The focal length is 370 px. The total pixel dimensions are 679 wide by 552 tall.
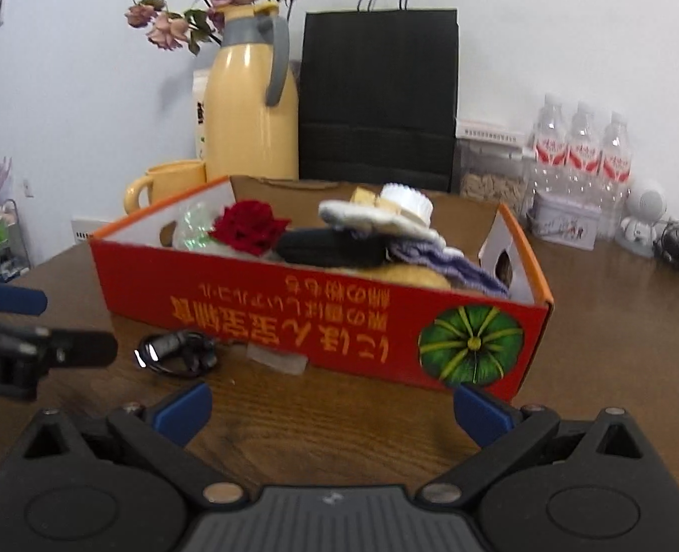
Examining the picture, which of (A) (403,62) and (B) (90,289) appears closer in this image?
(B) (90,289)

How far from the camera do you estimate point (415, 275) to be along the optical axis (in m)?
0.23

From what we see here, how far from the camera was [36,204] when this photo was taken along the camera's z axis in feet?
3.80

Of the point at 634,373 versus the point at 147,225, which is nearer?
the point at 634,373

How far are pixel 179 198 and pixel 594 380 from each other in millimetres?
411

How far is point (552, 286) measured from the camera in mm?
356

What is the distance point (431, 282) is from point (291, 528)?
7.38 inches

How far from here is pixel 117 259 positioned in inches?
9.54

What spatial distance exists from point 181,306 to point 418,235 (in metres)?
0.17

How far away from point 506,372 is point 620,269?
15.10 inches

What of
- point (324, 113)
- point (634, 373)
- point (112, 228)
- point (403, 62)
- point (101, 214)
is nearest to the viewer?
point (634, 373)

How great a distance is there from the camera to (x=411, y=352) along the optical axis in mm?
208

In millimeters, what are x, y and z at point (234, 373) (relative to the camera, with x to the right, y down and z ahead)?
(-67, 62, 225)

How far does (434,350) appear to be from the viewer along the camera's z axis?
203mm

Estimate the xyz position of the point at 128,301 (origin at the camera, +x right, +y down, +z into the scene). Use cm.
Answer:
(-16.6, 1.8, 26.0)

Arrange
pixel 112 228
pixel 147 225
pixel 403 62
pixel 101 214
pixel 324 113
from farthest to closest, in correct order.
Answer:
pixel 101 214 > pixel 324 113 > pixel 403 62 > pixel 147 225 > pixel 112 228

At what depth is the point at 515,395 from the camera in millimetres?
203

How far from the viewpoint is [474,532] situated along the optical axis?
1.73 inches

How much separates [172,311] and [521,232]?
278 millimetres

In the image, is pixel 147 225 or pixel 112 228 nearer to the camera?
pixel 112 228

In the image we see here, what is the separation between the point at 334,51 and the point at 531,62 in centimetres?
33.7

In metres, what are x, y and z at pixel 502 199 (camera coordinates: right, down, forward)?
(0.239, -0.114, 0.503)

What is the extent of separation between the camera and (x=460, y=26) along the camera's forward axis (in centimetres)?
52.2
